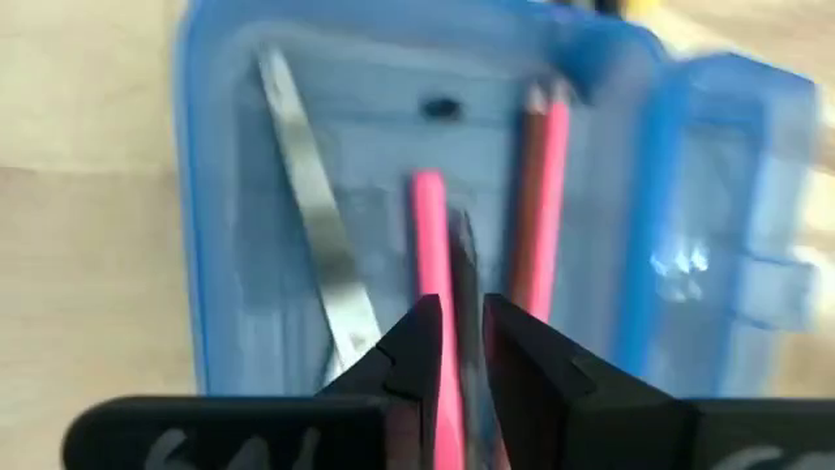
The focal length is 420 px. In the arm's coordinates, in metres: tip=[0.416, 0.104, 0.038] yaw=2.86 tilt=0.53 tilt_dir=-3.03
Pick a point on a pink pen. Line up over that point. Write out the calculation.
Pink pen: pixel (429, 216)
Where the gripper would land: (402, 277)
Offset right in the picture ≈ 0.007 m
Offset up in the picture ≈ 0.021 m
Picture right, in the arm's axes = (cos(yaw), sin(yaw)) = (cos(2.86), sin(2.86)) = (-0.961, 0.278)
Picture up, in the arm's axes = (-sin(yaw), cos(yaw)) = (-0.278, -0.961)
Move = offset right · picture right + offset up · picture up = 0.007 · (-0.961, 0.278) + 0.021 · (-0.278, -0.961) = (-0.013, -0.018) m
Target = tip + move = (0.416, 0.104) + (-0.013, -0.018) = (0.403, 0.086) m
Length of the move = √((-0.013)² + (-0.018)²) = 0.022 m
Lined up already (within 0.02 m)? 0.022 ≥ 0.02, so no
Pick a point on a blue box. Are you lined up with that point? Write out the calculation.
Blue box: pixel (215, 196)
Where the gripper would land: (402, 277)
Offset right in the picture ≈ -0.054 m
Offset up in the picture ≈ 0.028 m
Picture right, in the arm's axes = (cos(yaw), sin(yaw)) = (cos(2.86), sin(2.86)) = (-0.961, 0.278)
Picture up, in the arm's axes = (-sin(yaw), cos(yaw)) = (-0.278, -0.961)
Move = offset right · picture right + offset up · picture up = -0.054 · (-0.961, 0.278) + 0.028 · (-0.278, -0.961) = (0.044, -0.042) m
Target = tip + move = (0.416, 0.104) + (0.044, -0.042) = (0.460, 0.062) m
Length of the move = √(0.044² + (-0.042)²) = 0.061 m
Lined up (within 0.02 m)? 0.061 ≥ 0.02, so no
